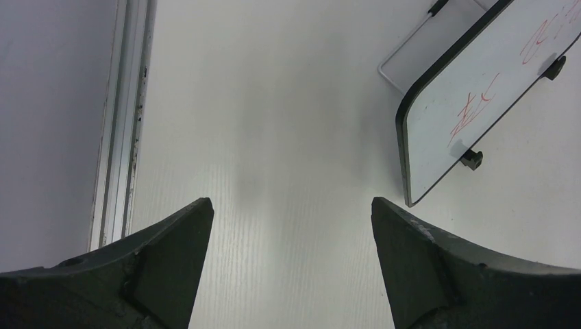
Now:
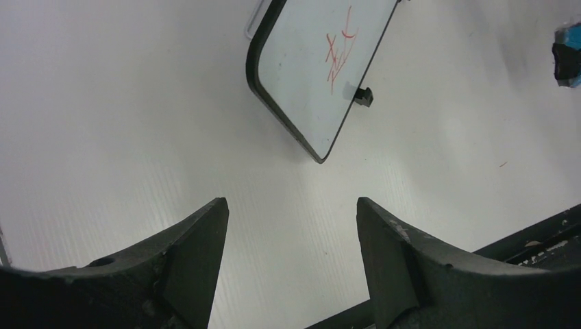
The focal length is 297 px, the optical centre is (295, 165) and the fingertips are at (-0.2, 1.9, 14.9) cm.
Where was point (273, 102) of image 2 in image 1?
[406, 138]
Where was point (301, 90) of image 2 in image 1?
[428, 134]
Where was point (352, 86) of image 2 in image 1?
[463, 145]
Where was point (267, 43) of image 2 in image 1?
[427, 86]
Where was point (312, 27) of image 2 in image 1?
[462, 83]
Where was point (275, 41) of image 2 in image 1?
[432, 87]
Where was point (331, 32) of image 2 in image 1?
[473, 92]
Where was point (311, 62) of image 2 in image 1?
[446, 113]
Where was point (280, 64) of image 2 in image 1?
[426, 107]
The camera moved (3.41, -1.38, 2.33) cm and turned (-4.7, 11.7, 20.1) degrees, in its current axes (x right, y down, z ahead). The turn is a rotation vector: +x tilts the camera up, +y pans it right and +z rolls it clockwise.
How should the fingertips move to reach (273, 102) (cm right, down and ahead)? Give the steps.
In image 1: (406, 138)
Lens distortion: small
With the camera's turn undone = (406, 138) rotated by (4.7, -11.7, -20.1) degrees = (324, 90)
Disparity in x = 324 - 273 = 51 px
Pixels from centre = 324 - 295 = 29 px
Depth = (focal length * move right - pixels from centre * move ahead) / disparity = (297 * 3.41 - 29 * 2.33) / 51 = (1012.77 - 67.57) / 51 = 945.2 / 51 = 18.5 cm
Right of the camera = (x - centre x) * depth / focal length = (273 - 295) * 18.5 / 297 = -1.4 cm
Down from the camera = (y - centre y) * depth / focal length = (102 - 165) * 18.5 / 297 = -3.9 cm
Offset = (right, down, depth) - fingertips = (-1.4, -3.9, 18.5) - (-0.2, 1.9, 14.9) = (-1.2, -5.8, 3.6) cm
Between the fingers? no
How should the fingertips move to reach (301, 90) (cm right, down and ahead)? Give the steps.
In image 1: (428, 134)
Lens distortion: small
With the camera's turn undone = (428, 134) rotated by (4.7, -11.7, -20.1) degrees = (342, 80)
Disparity in x = 342 - 301 = 41 px
Pixels from centre = 342 - 295 = 47 px
Depth = (focal length * move right - pixels from centre * move ahead) / disparity = (297 * 3.41 - 47 * 2.33) / 41 = (1012.77 - 109.51) / 41 = 903.26 / 41 = 22.0 cm
Right of the camera = (x - centre x) * depth / focal length = (301 - 295) * 22.0 / 297 = 0.4 cm
Down from the camera = (y - centre y) * depth / focal length = (90 - 165) * 22.0 / 297 = -5.6 cm
Offset = (right, down, depth) - fingertips = (0.4, -5.6, 22.0) - (-0.2, 1.9, 14.9) = (0.6, -7.5, 7.1) cm
Between the fingers? no
